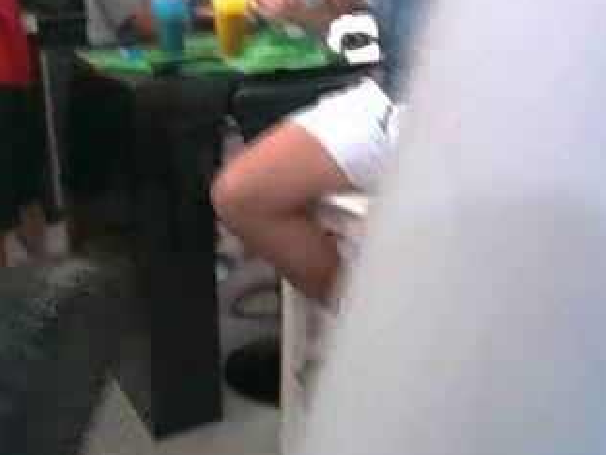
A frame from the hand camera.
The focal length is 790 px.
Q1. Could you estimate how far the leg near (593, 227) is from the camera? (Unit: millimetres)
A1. 57 millimetres

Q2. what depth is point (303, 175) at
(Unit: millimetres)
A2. 952 millimetres

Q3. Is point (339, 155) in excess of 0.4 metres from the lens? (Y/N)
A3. Y

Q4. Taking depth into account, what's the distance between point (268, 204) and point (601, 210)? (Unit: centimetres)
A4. 90.3 centimetres

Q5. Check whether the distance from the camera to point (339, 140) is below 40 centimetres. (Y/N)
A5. N

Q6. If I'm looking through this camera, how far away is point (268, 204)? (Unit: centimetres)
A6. 95.7 centimetres

